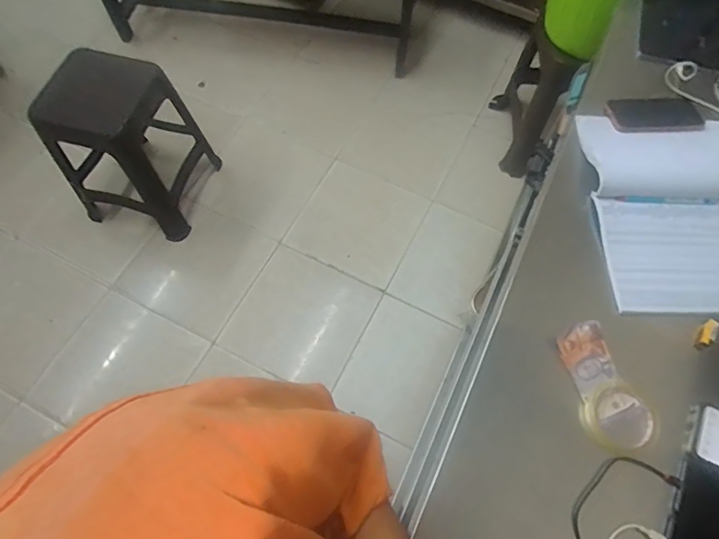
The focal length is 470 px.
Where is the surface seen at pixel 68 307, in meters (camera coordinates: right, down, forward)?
(-0.882, 0.116, 1.428)

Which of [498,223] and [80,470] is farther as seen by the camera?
[498,223]

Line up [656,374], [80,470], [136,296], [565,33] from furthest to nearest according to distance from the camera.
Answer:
[136,296], [565,33], [656,374], [80,470]

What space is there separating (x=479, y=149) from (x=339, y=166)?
52.1 centimetres

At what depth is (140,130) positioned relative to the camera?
1.255 m

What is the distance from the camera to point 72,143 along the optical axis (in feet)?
4.019

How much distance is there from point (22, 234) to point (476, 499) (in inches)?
55.89

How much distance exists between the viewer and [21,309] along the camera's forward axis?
4.643 ft

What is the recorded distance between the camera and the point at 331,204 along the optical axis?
1.628 meters

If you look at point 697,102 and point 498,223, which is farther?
point 498,223

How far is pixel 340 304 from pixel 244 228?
1.296ft

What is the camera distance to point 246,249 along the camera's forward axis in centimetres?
151.2

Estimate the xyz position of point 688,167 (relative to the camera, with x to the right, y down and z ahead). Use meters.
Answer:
(0.552, -0.171, 0.791)

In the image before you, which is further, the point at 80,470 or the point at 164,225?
the point at 164,225

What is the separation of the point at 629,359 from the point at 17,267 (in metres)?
1.570

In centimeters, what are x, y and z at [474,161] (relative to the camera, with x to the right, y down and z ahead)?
(42.5, -39.9, 173.7)

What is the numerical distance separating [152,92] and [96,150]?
253 mm

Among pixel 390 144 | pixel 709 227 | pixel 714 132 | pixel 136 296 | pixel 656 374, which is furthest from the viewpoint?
pixel 390 144

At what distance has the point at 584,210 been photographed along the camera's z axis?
0.761 metres

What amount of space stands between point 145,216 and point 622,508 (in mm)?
1377

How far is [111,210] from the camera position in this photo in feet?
4.614

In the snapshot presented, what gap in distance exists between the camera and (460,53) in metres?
2.011

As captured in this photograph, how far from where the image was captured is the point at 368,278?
151.3cm
